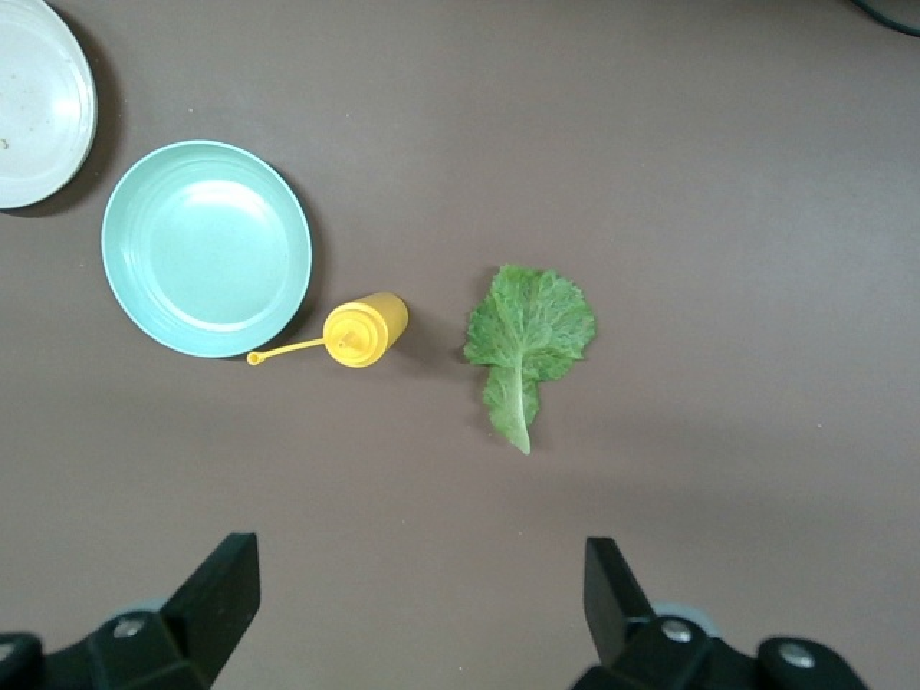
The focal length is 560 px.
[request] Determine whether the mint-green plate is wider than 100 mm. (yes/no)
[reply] Yes
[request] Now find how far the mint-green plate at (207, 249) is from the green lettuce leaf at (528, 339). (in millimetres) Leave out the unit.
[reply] 319
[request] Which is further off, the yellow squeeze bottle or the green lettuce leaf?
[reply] green lettuce leaf
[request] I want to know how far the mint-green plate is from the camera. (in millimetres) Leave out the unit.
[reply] 532
